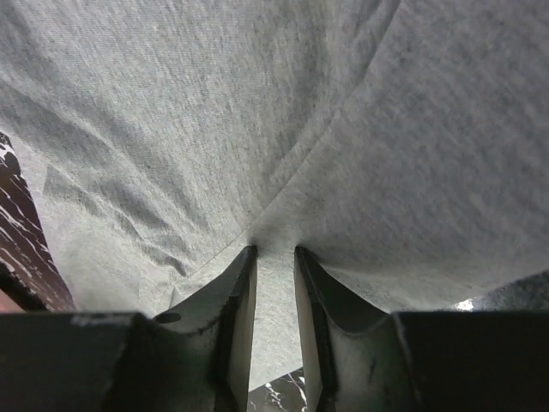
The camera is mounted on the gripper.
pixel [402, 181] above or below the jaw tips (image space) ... above
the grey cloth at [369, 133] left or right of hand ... right
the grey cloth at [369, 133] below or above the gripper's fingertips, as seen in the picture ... above
